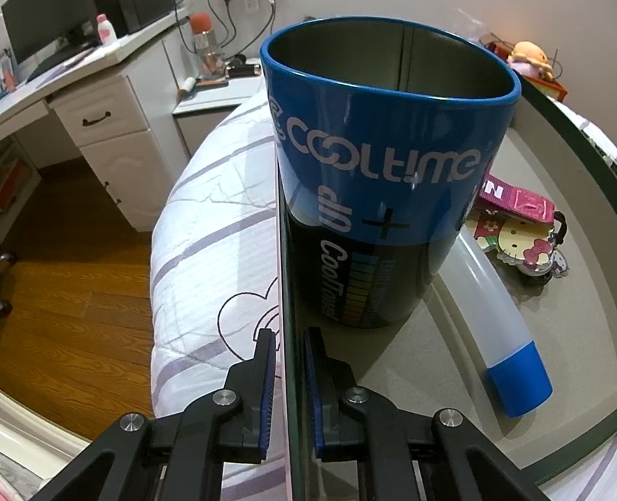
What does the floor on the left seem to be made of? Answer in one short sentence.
The floor seems to be made of wood.
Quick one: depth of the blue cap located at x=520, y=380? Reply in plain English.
The distance between the camera and the blue cap located at x=520, y=380 comes out to 97 mm.
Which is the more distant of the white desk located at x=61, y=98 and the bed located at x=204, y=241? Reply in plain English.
When the white desk located at x=61, y=98 and the bed located at x=204, y=241 are compared by camera distance, the farther is the white desk.
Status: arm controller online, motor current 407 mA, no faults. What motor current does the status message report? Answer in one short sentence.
The reported motor current is 407 mA.
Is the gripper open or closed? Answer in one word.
Open
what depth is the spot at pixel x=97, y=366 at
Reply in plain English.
The depth of the spot at pixel x=97, y=366 is 780 mm.
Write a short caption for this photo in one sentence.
A robot gripper reaches toward a tray of small items in a bedroom.
